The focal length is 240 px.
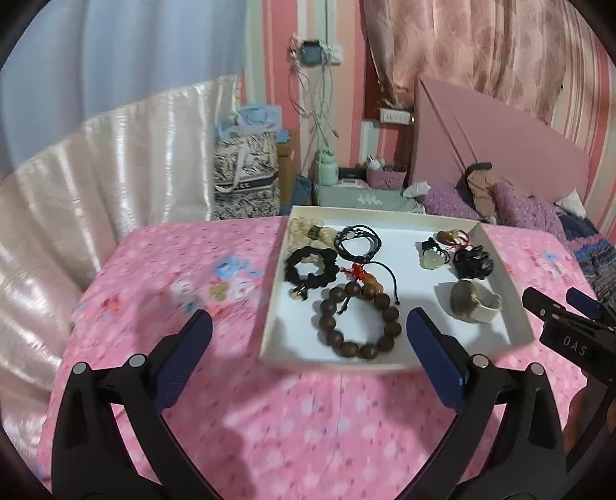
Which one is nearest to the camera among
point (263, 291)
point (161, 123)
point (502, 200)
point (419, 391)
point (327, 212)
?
point (419, 391)

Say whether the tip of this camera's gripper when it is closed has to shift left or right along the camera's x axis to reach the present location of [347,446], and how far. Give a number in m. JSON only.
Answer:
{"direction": "right", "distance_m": 0.036}

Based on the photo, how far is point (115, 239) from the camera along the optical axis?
359mm

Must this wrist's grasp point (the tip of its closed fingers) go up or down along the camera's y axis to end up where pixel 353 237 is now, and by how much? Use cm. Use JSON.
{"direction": "up", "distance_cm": 4.7}

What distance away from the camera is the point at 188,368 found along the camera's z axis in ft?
0.253

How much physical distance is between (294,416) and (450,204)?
3.266 feet

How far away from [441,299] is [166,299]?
352 mm

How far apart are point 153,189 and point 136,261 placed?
22.1 cm

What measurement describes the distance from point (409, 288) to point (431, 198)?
2.628ft

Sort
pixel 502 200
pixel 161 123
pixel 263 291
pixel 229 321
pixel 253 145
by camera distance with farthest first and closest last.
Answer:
pixel 502 200, pixel 253 145, pixel 161 123, pixel 263 291, pixel 229 321

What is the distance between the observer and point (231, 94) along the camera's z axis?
867 mm

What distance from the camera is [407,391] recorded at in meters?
0.188

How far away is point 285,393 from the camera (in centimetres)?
19.4

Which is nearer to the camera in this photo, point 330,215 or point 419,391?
point 419,391

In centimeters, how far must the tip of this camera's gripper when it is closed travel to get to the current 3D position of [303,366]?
9.7

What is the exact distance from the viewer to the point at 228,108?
906mm

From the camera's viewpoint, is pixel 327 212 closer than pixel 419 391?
No

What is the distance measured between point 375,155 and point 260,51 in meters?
0.743

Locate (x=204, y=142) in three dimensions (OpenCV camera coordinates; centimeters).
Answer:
(-24.8, -24.9, 49.6)

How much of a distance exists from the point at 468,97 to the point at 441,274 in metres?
1.067

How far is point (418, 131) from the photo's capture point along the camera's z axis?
879 mm

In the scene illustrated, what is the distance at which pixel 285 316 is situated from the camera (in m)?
0.257

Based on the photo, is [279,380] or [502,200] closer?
[279,380]

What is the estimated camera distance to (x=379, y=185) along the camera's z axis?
1.067 m

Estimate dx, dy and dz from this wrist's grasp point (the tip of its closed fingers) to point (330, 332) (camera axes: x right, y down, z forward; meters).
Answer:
(0.023, 0.054, 0.099)

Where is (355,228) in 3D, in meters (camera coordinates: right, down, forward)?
(0.070, -0.025, 0.347)

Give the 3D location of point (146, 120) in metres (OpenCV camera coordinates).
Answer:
(-0.314, -0.245, 0.337)
